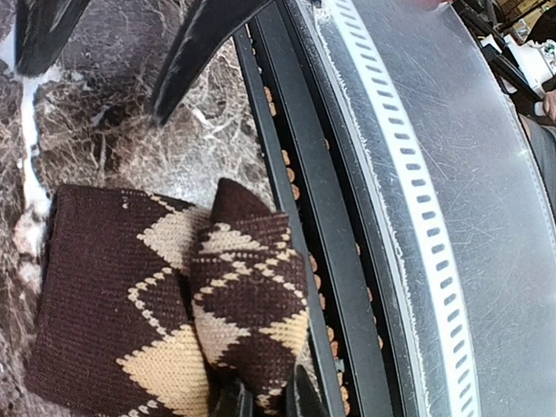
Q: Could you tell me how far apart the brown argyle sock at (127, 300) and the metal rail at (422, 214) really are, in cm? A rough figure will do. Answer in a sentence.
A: The metal rail at (422, 214) lies at a distance from the brown argyle sock at (127, 300) of about 17 cm.
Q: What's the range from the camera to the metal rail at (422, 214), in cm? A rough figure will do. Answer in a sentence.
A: Relative to the camera, the metal rail at (422, 214) sits at a depth of 19 cm.
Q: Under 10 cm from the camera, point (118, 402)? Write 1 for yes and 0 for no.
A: 1
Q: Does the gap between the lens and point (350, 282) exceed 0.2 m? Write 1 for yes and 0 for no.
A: 0
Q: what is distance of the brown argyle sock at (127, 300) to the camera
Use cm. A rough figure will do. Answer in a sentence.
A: Relative to the camera, the brown argyle sock at (127, 300) sits at a depth of 8 cm.
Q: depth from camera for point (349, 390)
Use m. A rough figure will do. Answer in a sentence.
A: The range from the camera to point (349, 390) is 0.14 m.
